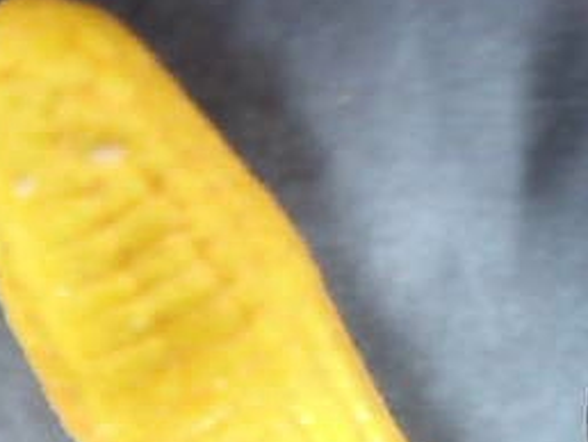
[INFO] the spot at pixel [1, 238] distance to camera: 124 mm
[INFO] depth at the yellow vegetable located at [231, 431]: 124 mm
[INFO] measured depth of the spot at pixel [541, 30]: 164 mm
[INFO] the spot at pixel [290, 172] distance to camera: 159 mm
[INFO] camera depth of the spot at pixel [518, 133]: 167 mm
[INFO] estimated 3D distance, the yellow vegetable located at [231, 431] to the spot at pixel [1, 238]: 36 mm
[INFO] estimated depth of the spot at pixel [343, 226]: 162 mm
